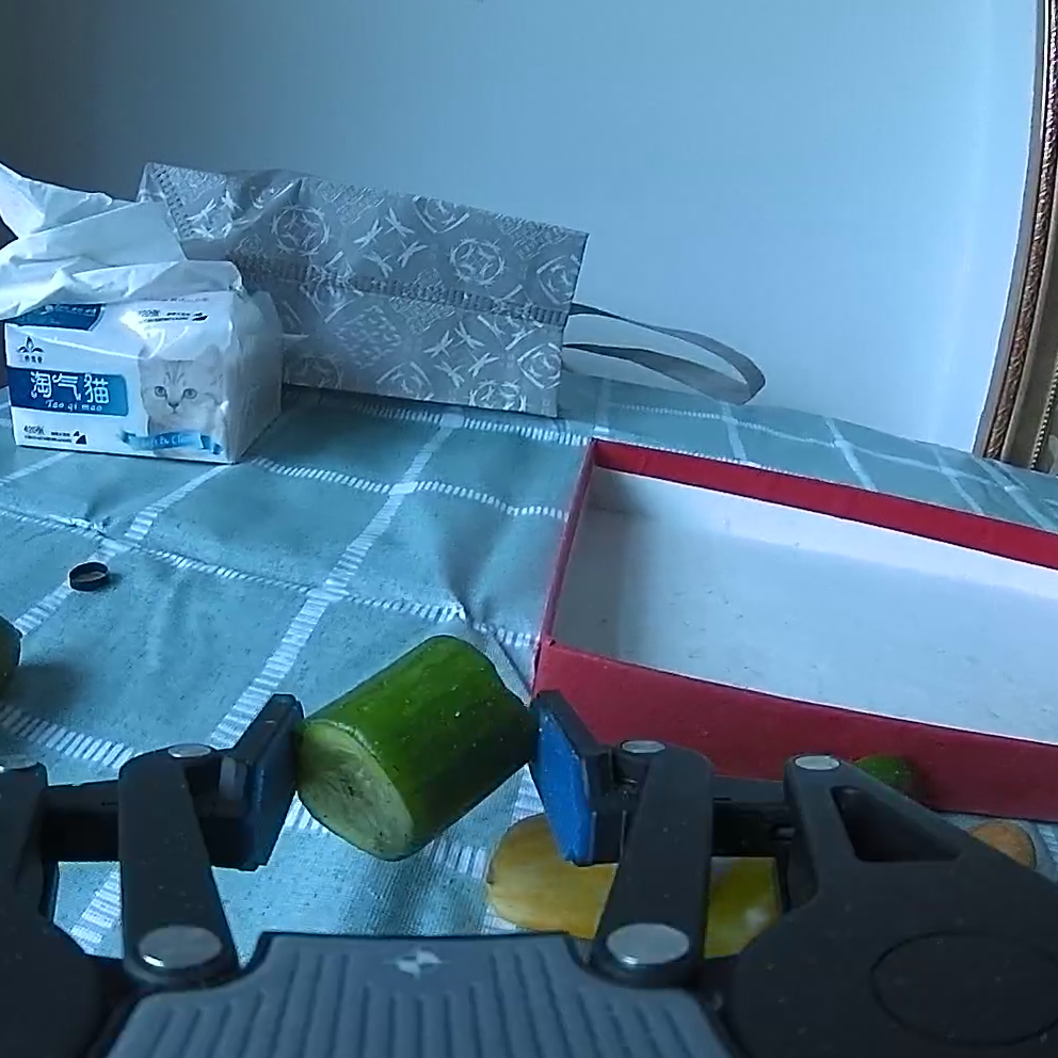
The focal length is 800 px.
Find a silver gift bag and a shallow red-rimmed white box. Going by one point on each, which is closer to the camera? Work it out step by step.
Silver gift bag: at (415, 299), depth: about 48.3 cm
Shallow red-rimmed white box: at (747, 616), depth: about 29.8 cm
Depths: 29.8 < 48.3
Closer: shallow red-rimmed white box
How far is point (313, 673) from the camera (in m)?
0.25
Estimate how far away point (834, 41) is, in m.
0.58
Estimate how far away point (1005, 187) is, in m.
0.55
